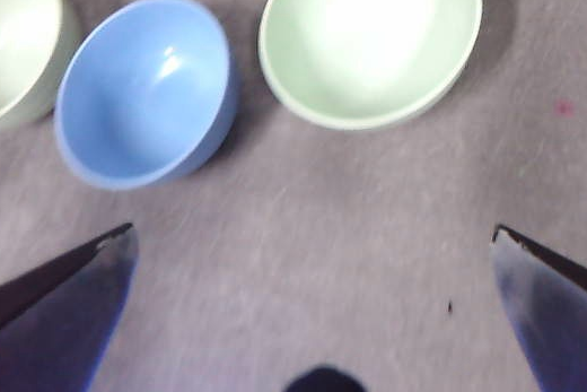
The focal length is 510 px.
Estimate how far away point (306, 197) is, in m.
0.344
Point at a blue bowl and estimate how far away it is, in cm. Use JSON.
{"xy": [146, 106], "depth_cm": 40.4}
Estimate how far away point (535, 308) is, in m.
0.088
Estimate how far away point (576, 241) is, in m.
0.283
